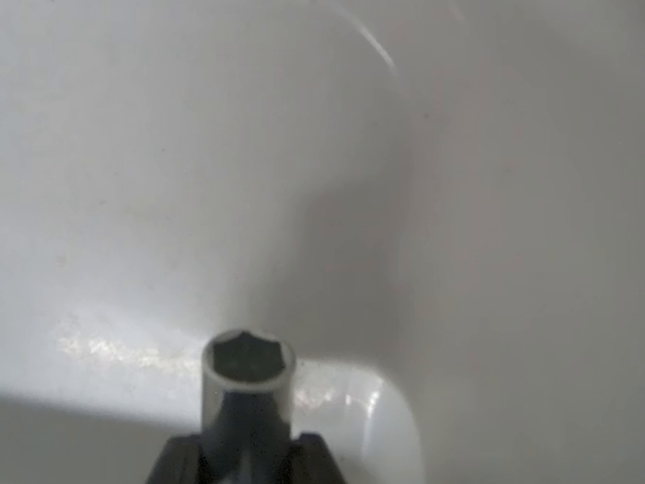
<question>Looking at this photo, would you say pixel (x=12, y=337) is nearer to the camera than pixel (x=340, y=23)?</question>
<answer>No.</answer>
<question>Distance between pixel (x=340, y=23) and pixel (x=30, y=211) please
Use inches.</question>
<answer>3.1</answer>
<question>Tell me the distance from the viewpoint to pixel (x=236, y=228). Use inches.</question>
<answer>4.1</answer>
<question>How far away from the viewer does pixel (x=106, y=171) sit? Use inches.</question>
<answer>3.9</answer>
